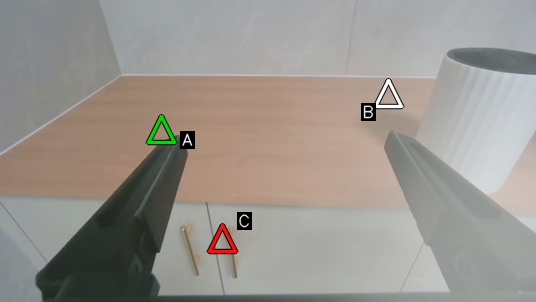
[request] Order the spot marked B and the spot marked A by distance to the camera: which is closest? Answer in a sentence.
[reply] The spot marked B and the spot marked A differ in depth, and the closer of them is the spot marked A.
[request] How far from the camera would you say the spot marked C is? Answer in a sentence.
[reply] From the viewpoint of this photo, the spot marked C is 52.1cm away.
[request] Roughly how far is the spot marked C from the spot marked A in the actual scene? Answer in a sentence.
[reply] The distance separating the spot marked C and the spot marked A is roughly 28.4cm.
